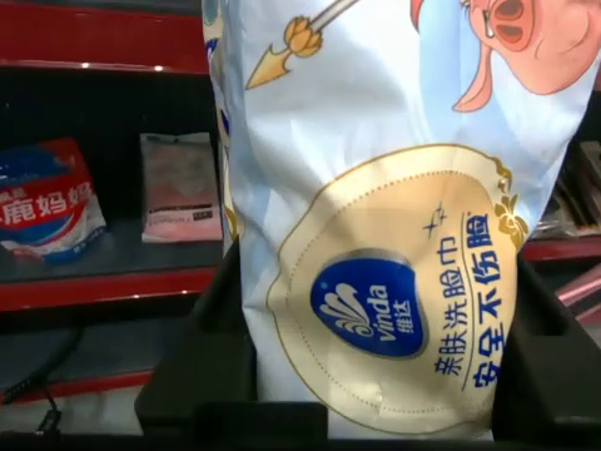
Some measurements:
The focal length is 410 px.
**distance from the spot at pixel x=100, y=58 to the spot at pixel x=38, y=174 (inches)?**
about 11.9 inches

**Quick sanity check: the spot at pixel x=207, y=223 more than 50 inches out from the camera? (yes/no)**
no

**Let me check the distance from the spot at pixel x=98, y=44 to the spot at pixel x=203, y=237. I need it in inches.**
about 15.2 inches

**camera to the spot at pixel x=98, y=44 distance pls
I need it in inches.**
about 11.9 inches

